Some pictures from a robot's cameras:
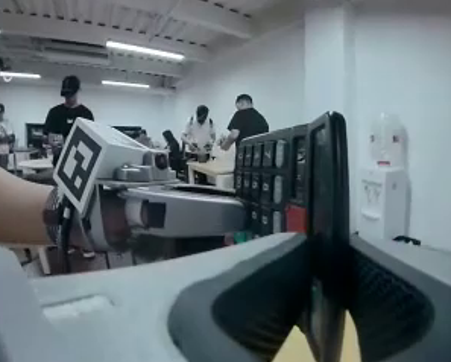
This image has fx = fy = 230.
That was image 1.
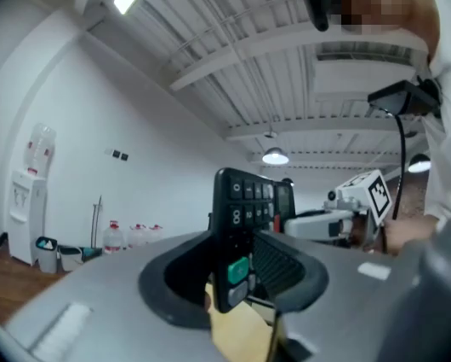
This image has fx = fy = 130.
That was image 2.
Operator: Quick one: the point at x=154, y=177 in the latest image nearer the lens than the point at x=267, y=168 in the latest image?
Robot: yep
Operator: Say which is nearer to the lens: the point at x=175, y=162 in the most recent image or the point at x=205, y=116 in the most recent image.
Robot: the point at x=175, y=162 in the most recent image
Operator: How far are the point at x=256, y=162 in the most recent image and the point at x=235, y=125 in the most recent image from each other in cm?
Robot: 216 cm
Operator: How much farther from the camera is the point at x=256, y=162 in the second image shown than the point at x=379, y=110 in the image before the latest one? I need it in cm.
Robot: 324 cm
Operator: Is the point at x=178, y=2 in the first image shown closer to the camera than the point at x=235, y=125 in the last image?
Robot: yep
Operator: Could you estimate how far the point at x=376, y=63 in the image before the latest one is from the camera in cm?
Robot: 148 cm
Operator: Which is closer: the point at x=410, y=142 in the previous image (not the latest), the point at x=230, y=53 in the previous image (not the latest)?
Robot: the point at x=410, y=142 in the previous image (not the latest)
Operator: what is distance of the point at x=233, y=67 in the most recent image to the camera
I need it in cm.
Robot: 145 cm
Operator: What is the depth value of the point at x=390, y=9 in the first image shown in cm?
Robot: 122 cm
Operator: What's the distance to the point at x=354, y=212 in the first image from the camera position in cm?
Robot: 185 cm
